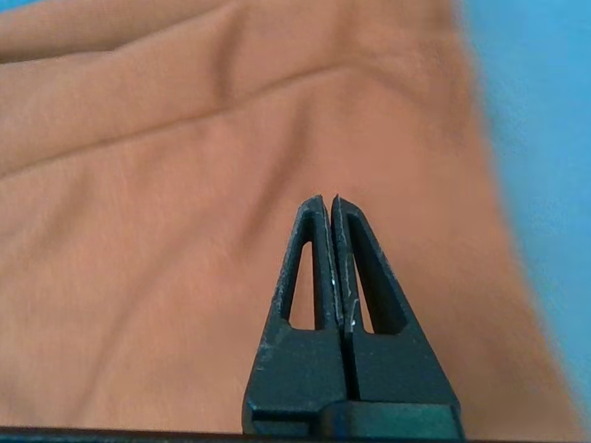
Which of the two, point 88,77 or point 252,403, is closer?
point 252,403

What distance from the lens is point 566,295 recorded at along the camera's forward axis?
16.9cm

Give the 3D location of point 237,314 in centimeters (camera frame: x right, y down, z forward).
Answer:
(-2.7, 4.3, 18.4)

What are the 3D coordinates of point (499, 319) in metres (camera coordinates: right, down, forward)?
(0.089, 0.042, 0.172)

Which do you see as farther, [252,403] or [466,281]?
[466,281]

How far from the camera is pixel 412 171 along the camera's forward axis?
189 mm

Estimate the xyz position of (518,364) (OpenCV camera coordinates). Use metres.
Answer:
(0.094, 0.061, 0.167)

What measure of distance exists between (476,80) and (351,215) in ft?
0.386

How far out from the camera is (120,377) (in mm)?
183

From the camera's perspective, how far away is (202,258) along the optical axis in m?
0.186

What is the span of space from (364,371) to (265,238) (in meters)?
0.116

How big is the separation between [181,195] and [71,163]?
0.190 feet

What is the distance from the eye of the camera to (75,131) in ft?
0.665

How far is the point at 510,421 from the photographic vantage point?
0.529 ft

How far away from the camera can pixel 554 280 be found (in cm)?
17.1

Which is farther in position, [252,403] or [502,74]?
[502,74]

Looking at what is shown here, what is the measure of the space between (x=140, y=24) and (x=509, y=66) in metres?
0.191

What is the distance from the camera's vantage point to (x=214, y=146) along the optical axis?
0.658 feet

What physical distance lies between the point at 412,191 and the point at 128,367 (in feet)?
0.512

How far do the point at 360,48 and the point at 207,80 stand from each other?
3.11 inches

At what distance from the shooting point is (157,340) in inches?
7.23
